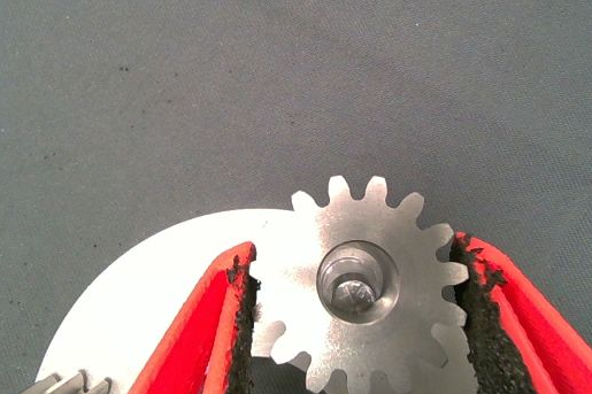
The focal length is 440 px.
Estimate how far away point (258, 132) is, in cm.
14.5
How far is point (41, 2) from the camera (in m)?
0.15
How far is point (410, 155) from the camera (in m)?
0.14
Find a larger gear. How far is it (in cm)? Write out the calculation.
Location: (353, 286)
Edges: (261, 290), (441, 290)
Span in the image = 441 - 261 = 180 px
True span ~ 3.3 cm
Distance from the camera = focal length * true span / span in the image = 440 * 3.3 / 180 = 8.1 cm
